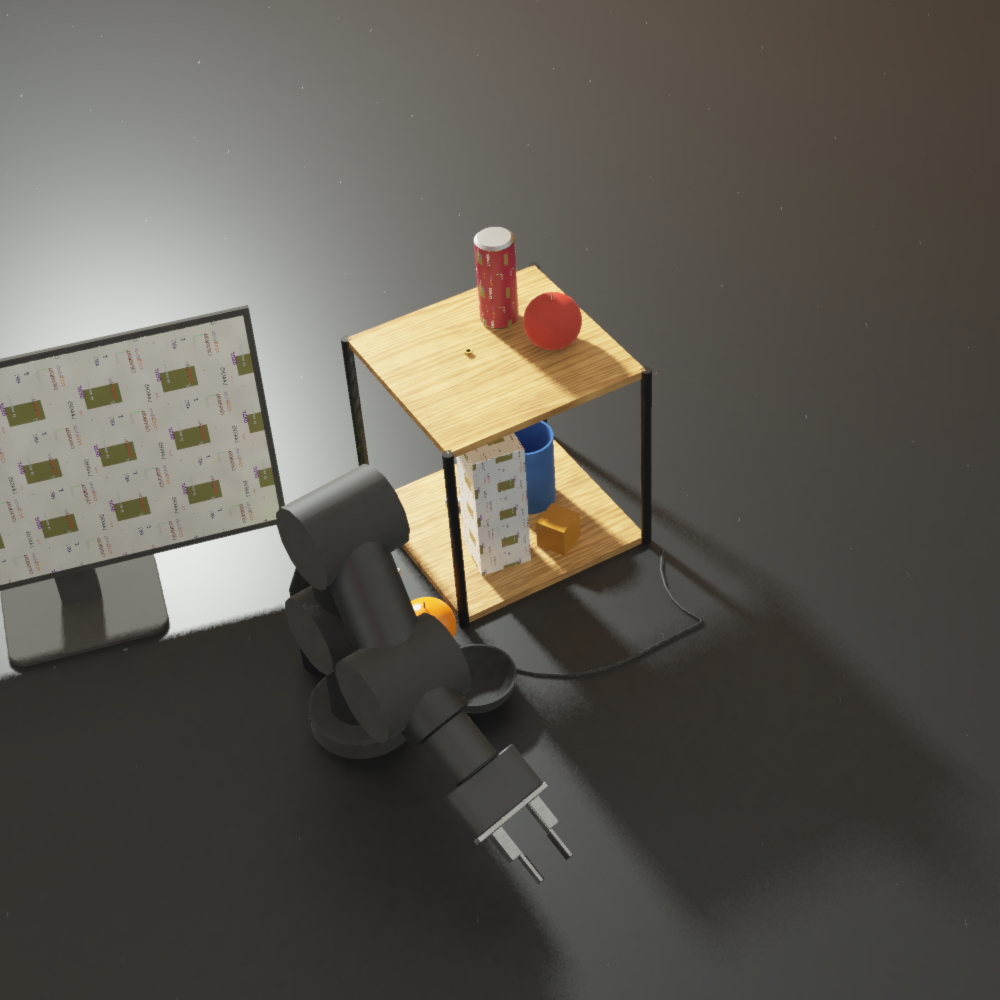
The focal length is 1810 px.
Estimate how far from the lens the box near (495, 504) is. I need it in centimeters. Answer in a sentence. Its depth is about 244 centimeters.
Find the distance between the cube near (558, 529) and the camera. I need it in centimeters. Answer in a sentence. The depth is 251 centimeters.
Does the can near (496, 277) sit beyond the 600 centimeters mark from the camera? No
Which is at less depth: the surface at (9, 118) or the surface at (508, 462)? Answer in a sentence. The surface at (508, 462) is the nearer one.
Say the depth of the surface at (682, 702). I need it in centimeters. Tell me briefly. 235 centimeters from the camera.
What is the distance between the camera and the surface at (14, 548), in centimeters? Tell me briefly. Approximately 242 centimeters.
